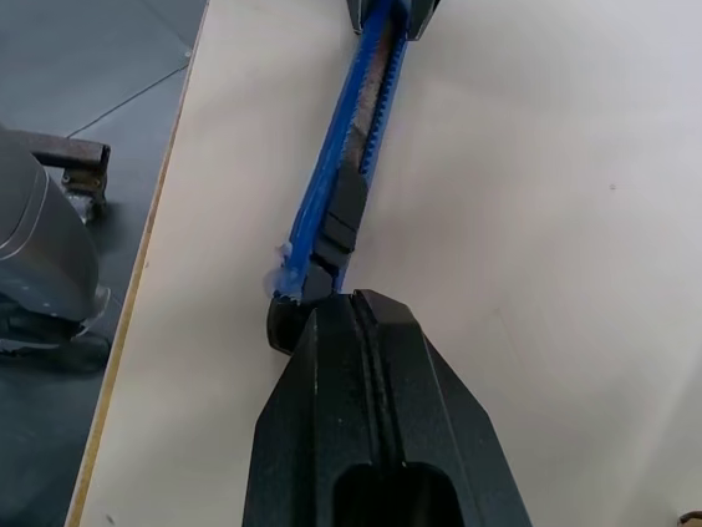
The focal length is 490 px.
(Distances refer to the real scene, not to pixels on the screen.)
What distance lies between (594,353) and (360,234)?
6.6 cm

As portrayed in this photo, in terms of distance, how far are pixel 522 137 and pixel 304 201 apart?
0.07 m

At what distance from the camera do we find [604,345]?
0.13 m

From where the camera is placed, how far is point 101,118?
2.916 feet

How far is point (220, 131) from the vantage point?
118 millimetres

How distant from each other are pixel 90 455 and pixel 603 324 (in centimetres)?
12.1

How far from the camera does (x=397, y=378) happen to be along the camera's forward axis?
2.64 inches

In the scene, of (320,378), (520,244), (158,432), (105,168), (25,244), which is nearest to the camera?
(320,378)

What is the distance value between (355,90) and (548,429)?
0.10m

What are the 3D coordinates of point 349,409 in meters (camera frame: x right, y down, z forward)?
(0.000, 0.019, 0.064)

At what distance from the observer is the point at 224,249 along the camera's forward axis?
0.11 m

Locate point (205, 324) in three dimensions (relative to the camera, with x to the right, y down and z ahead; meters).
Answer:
(-0.030, 0.012, 0.099)

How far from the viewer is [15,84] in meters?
0.87

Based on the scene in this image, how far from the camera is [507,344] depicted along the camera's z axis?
0.383ft

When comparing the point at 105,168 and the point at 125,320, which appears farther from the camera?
the point at 105,168

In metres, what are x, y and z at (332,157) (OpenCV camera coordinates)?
(-0.004, -0.025, 0.118)

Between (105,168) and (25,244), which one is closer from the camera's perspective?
(25,244)

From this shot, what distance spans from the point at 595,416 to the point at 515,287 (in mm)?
35

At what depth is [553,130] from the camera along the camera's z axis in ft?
0.50

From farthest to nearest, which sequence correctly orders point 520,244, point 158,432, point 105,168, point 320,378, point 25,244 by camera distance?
1. point 105,168
2. point 25,244
3. point 520,244
4. point 158,432
5. point 320,378

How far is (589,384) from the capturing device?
0.12 meters

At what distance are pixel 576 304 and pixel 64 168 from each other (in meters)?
0.80

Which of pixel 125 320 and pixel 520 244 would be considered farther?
pixel 520 244
